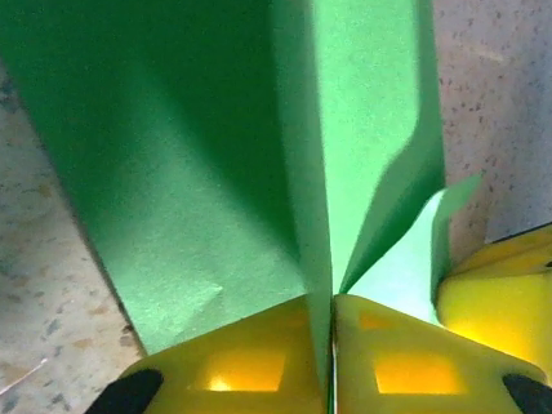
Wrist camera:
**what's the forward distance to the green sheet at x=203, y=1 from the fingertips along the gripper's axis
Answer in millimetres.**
13 mm.

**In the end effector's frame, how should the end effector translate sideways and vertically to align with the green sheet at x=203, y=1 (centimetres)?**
2.1 cm to the left, then 5.6 cm up.

